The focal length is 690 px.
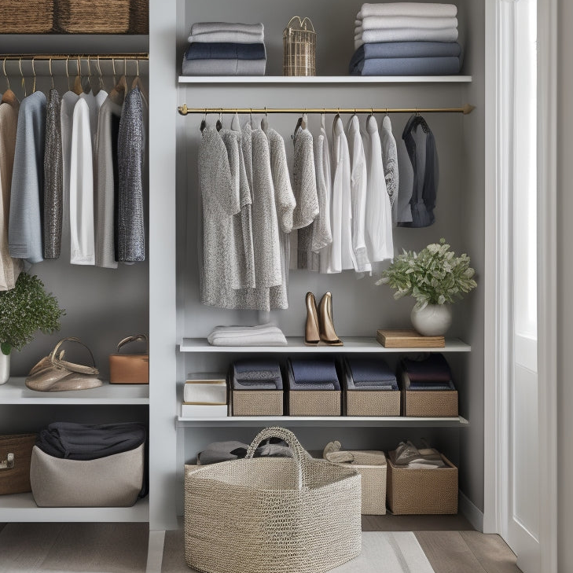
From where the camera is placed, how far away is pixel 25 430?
3225 millimetres

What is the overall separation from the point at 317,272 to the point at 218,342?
1.79ft

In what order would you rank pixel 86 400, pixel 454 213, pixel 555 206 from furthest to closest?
pixel 454 213 > pixel 86 400 > pixel 555 206

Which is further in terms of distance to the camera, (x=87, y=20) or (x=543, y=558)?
(x=87, y=20)

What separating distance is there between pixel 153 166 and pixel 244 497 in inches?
52.3

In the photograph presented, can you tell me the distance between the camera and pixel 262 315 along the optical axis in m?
3.22

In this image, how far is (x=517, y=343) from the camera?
269 cm

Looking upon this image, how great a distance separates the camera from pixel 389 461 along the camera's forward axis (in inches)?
121

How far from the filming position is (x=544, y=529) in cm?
227

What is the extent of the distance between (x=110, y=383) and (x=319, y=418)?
2.99 ft

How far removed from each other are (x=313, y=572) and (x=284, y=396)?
81 cm

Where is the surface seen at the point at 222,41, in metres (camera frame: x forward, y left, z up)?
(2.89, 0.27, 1.03)

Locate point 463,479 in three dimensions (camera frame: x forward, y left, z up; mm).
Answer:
(3133, -804, -879)

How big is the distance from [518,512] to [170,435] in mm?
1402

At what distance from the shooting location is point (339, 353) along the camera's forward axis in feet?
10.7

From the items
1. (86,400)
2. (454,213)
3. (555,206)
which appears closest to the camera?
(555,206)

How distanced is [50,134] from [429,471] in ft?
6.86

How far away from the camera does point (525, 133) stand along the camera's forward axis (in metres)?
2.66

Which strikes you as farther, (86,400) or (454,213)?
(454,213)

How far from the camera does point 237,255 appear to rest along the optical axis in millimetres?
2848

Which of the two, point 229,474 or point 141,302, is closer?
point 229,474

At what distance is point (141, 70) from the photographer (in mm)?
3019

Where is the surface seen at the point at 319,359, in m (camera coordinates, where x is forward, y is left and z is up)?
(3.23, -0.15, -0.34)
